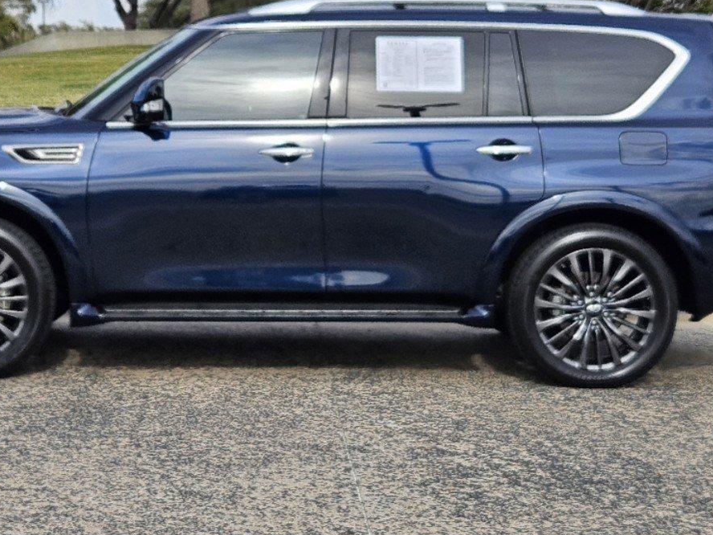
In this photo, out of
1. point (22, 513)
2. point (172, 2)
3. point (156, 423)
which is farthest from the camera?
point (172, 2)

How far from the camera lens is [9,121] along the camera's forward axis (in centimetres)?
748

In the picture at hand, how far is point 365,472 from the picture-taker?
5750mm

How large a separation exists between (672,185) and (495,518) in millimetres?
2651

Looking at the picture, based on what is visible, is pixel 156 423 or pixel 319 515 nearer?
pixel 319 515

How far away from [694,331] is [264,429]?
374 cm

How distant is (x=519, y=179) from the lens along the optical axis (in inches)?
285

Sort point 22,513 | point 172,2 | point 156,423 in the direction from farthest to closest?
point 172,2, point 156,423, point 22,513

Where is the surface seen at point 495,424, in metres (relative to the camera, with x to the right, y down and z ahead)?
(0.61, 0.69, 6.59)

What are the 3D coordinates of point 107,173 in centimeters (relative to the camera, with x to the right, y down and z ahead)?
(-123, -46, 720)

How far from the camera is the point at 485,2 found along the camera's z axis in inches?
296

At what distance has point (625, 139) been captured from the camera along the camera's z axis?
24.0 ft

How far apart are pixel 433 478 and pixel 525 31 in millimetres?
2712

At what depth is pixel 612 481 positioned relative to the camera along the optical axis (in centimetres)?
567

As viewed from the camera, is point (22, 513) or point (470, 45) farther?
point (470, 45)

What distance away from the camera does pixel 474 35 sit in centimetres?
741

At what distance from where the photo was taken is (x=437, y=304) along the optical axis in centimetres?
734

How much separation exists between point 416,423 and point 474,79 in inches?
72.7

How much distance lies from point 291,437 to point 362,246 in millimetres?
1288

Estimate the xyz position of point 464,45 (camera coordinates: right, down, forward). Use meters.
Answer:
(0.55, -1.12, 7.40)

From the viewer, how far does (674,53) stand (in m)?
7.44

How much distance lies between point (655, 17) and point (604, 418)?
2130 mm
